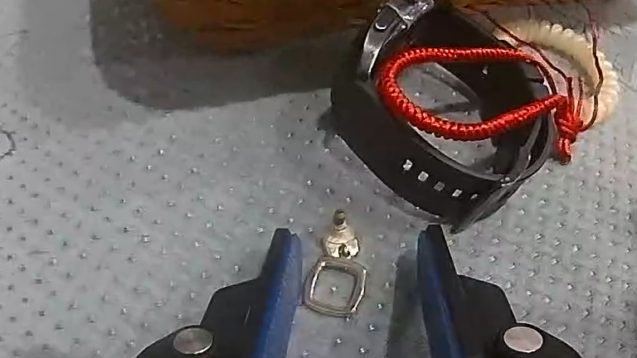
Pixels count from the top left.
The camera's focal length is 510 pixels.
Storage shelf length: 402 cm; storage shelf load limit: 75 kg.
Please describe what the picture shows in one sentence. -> Two gripper jaws with blue inner pads are positioned on either side of a small metallic piece of jewellery with a square outline, on a pale dotted surface, with a black watch, a red braided cord and a cream-coloured coiled item lying behind it.
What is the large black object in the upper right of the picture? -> It is a wristwatch with a black strap.
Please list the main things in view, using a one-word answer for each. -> Watch, bracelet, jewellery, gripper
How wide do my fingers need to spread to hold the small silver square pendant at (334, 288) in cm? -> Around 1.4 centimeters.
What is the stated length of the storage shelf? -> 402 cm
